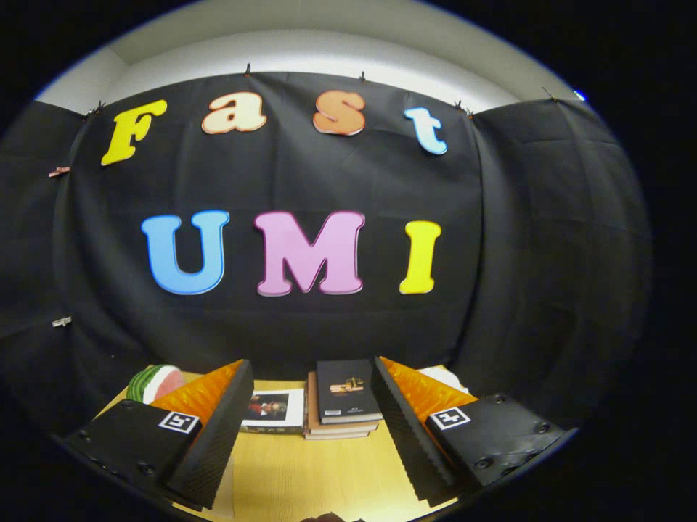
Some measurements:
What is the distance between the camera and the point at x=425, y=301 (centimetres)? 90.5cm
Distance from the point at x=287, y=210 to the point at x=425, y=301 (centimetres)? 64.6cm
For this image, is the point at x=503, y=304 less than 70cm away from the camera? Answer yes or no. no
